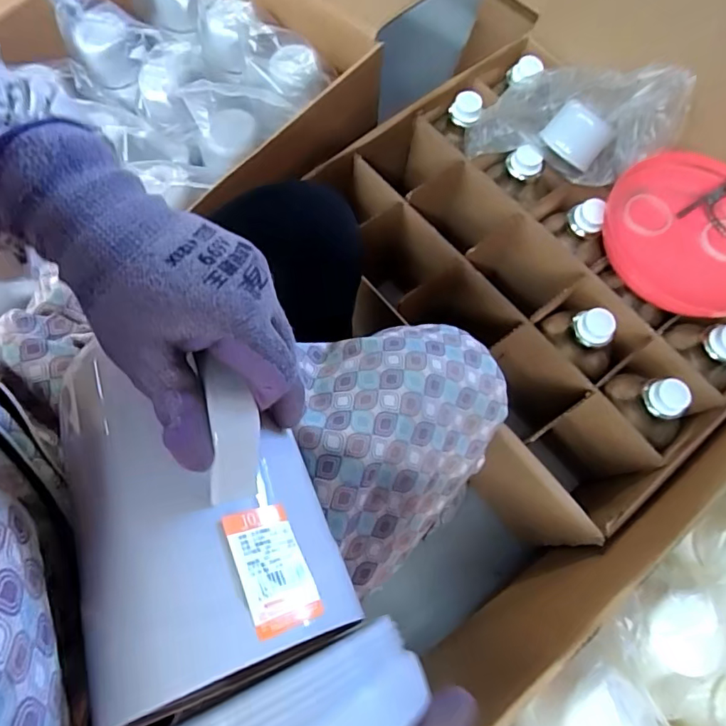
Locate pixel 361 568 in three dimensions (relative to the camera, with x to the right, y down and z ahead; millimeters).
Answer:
(-1, 149, 363)

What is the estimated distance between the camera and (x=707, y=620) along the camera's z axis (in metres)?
0.489

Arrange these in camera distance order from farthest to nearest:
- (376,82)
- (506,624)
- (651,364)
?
(376,82) > (651,364) > (506,624)

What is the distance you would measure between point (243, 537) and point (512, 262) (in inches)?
26.20

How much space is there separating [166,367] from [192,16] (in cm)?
83.7

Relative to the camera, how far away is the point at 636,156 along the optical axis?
0.667 metres

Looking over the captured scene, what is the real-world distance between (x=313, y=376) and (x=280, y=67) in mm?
555

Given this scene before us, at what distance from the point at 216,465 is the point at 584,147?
0.686 meters

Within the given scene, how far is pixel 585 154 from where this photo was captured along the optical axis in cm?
70.1

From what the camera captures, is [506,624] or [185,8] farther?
[185,8]

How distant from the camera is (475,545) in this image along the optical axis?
0.825m

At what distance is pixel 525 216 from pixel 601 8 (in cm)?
39.1

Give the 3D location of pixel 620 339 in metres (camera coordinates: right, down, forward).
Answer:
(0.349, -0.032, 0.681)

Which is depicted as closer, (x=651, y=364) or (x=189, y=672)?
(x=189, y=672)

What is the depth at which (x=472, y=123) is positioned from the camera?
74.1 centimetres

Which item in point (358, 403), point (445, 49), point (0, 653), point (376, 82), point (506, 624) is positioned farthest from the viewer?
point (445, 49)

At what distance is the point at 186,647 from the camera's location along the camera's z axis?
20.8cm

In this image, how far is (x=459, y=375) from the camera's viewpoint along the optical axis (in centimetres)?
38.6

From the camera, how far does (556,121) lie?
0.708 meters

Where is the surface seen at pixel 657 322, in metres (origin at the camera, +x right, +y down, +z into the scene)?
(0.417, -0.057, 0.711)

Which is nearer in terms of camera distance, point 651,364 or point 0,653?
point 0,653

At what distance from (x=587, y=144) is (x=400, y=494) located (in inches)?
23.13

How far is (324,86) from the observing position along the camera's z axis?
68.8 cm
